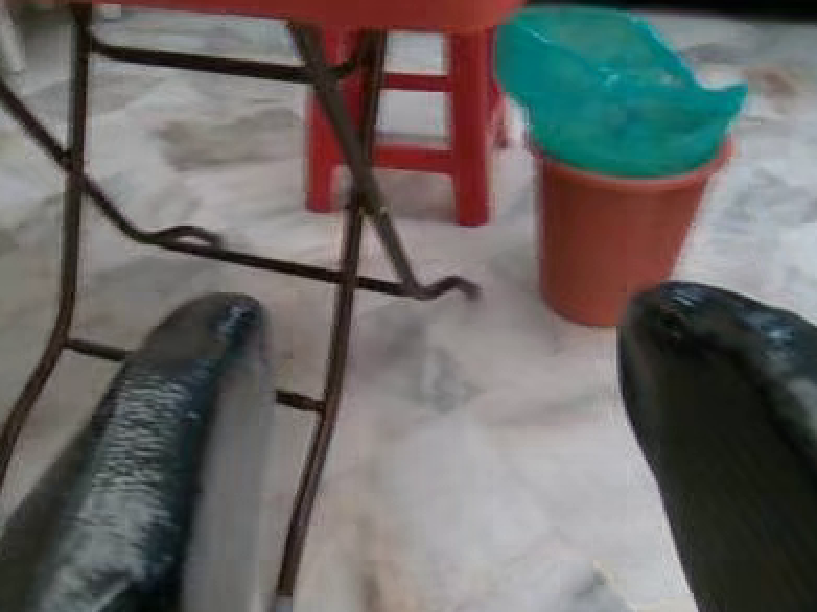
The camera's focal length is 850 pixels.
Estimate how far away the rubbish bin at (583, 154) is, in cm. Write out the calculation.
Real size ~ 30.6 cm
Edges: (539, 245), (647, 26)
Apparent size = sqrt((647 - 539)**2 + (245 - 26)**2) = 244 px
Distance from the camera = focal length * real size / apparent size = 850 * 30.6 / 244 = 106.6 cm
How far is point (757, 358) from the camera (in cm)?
7.1
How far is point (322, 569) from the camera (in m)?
0.952
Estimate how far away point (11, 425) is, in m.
1.015
